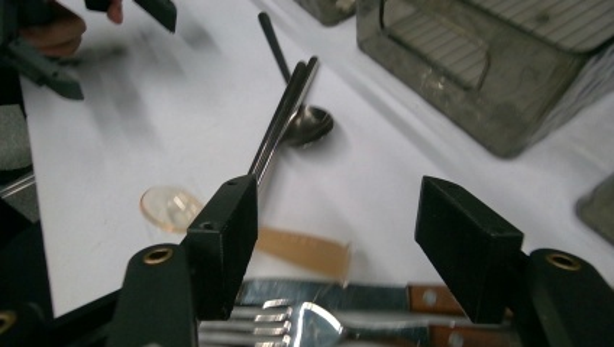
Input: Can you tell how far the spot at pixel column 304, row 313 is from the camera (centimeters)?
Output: about 15.7 centimeters
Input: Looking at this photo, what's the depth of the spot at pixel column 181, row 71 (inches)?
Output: about 11.0 inches
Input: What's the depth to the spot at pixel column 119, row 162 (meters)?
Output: about 0.232 meters
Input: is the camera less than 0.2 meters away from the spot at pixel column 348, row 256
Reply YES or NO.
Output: YES
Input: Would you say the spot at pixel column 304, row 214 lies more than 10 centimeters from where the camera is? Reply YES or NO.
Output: YES
